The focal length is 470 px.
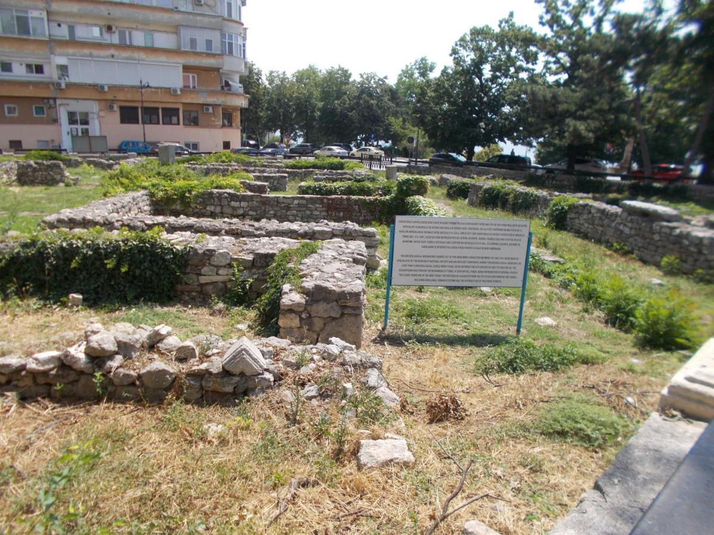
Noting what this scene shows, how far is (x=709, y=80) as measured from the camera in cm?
138

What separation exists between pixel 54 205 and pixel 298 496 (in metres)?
14.0

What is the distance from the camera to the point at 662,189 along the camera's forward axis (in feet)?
5.44

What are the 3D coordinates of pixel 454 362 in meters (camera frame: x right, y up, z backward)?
(1.08, -1.06, -5.25)

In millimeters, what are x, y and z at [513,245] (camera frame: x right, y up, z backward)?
(1963, 272, -5902)

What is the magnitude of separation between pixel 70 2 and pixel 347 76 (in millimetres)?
32519

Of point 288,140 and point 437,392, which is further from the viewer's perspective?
point 288,140

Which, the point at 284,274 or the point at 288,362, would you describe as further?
the point at 284,274

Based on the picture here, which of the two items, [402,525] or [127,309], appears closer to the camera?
[402,525]

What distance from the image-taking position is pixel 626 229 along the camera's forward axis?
3.45m

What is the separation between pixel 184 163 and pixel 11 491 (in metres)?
20.1

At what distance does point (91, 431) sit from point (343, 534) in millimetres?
2061

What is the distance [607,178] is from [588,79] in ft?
3.61

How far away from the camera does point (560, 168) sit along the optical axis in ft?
54.0

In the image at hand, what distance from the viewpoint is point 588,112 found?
7.52 ft

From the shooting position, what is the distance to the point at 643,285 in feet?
6.81

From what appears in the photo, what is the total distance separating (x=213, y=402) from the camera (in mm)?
3965

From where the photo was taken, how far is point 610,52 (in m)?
1.67

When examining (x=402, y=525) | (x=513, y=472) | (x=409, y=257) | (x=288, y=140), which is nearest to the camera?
(x=402, y=525)

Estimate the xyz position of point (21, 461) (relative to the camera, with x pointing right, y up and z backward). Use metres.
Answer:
(-2.15, -1.25, -3.03)

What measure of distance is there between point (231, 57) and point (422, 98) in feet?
56.3

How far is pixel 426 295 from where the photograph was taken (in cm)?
801

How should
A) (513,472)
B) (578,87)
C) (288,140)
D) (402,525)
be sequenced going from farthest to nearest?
(288,140)
(513,472)
(402,525)
(578,87)
